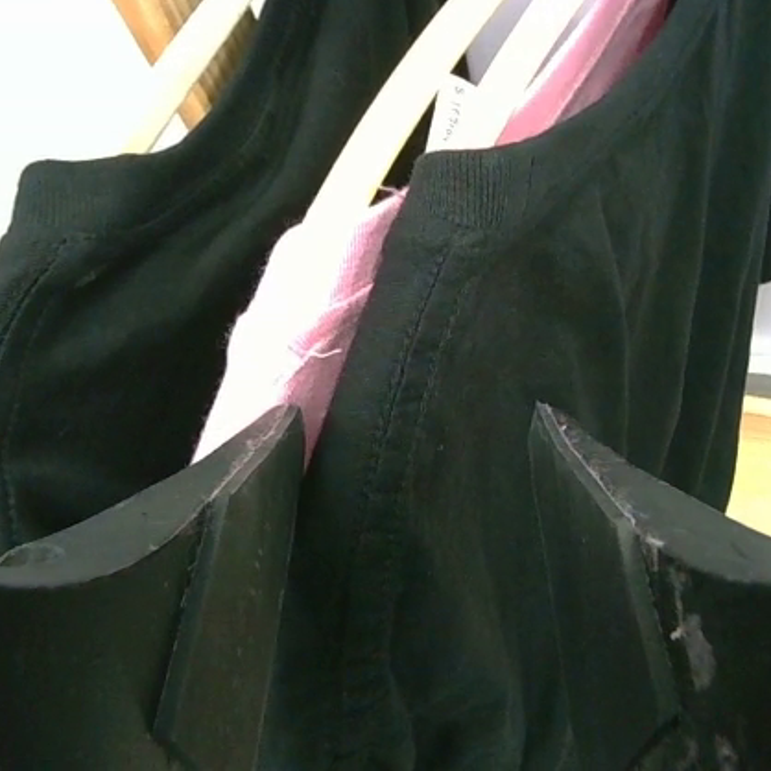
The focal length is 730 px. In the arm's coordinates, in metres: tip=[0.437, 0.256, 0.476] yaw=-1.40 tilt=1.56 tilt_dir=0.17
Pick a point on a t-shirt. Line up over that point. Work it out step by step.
T-shirt: pixel (72, 388)
Spot straight below the gripper: (415, 423)
Offset right in the image ~ -0.072 m
Offset up in the image ~ 0.008 m
Image right, in the arm's axes = (cos(yaw), sin(yaw)) = (cos(-1.40), sin(-1.40)) = (0.170, -0.985)
Image up, in the arm's axes = (-sin(yaw), cos(yaw)) = (0.985, 0.170)
Move = offset right * image right + offset up * image up = -0.072 * (0.170, -0.985) + 0.008 * (0.985, 0.170) = (-0.004, 0.072) m
Goal = tip + move = (0.437, 0.256) + (-0.004, 0.072) = (0.433, 0.328) m
Distance to move = sqrt((-0.004)**2 + 0.072**2) = 0.072 m
Lined up to begin with (within 0.02 m)? 0.072 >= 0.02, so no
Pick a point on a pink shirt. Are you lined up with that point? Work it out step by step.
Pink shirt: pixel (294, 336)
Spot straight below the gripper: (415, 423)
Offset right in the image ~ -0.020 m
Offset up in the image ~ 0.011 m
Image right, in the arm's axes = (cos(yaw), sin(yaw)) = (cos(-1.40), sin(-1.40)) = (0.170, -0.985)
Image up, in the arm's axes = (-sin(yaw), cos(yaw)) = (0.985, 0.170)
Move = offset right * image right + offset up * image up = -0.020 * (0.170, -0.985) + 0.011 * (0.985, 0.170) = (0.007, 0.022) m
Goal = tip + move = (0.437, 0.256) + (0.007, 0.022) = (0.444, 0.278) m
Distance to move = sqrt(0.007**2 + 0.022**2) = 0.023 m
Lined up (within 0.02 m)? 0.023 >= 0.02, so no
